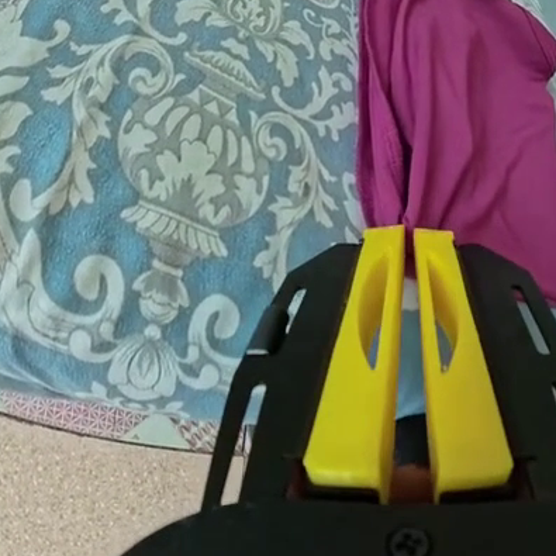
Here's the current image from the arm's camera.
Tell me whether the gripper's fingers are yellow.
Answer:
Yes, they are yellow.
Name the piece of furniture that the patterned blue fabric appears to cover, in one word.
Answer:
Bed
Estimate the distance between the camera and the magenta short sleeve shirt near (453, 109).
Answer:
0.306 m.
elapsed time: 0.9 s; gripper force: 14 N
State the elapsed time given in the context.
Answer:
0.9 s
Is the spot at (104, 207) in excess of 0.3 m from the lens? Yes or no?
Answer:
No.
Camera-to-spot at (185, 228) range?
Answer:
0.204 m.
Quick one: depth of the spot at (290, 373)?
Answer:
0.084 m.
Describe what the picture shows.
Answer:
A black gripper with yellow fingers is at a piece of magenta cloth lying on a blue fabric with a pale ornate vase and scroll pattern, with a speckled floor at the lower left.
